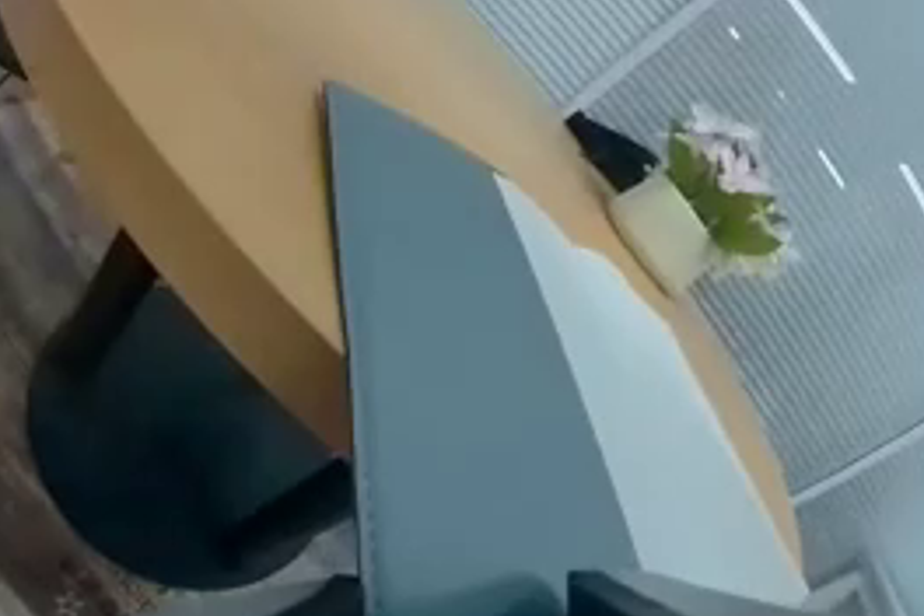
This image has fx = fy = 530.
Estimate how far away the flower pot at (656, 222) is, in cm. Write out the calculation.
True size ≈ 11.6 cm
Opposite edges: (631, 190), (699, 275)
Size in pixels = √((699 − 631)² + (275 − 190)²) = 109 px
Depth = focal length × true size ÷ size in pixels = 530 × 11.6 ÷ 109 = 56.4 cm
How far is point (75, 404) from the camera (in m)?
0.597
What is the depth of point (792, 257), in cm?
56.0
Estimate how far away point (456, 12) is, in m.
0.721
